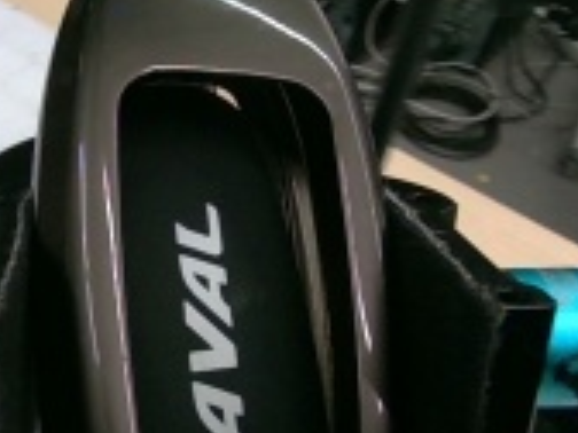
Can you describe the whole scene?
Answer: A shiny brown object with a rounded opening and a black, lettered panel inside fills much of the view, with dark gripper pads on either side. Behind it are a pale wood-coloured surface and part of a teal item at the right edge. Coiled cables lie on a grey floor in the blurry background.
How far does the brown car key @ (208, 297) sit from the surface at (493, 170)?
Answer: 1564 mm
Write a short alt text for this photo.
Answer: Close-up of a glossy brown object with a black recessed panel showing the silver letters "AVAL", between black gripper pads.
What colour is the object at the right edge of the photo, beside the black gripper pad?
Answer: It is a bright teal blue.
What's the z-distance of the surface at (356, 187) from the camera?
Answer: 88 mm
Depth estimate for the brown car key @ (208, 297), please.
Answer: 81 mm
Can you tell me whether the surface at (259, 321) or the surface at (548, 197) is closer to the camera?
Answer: the surface at (259, 321)
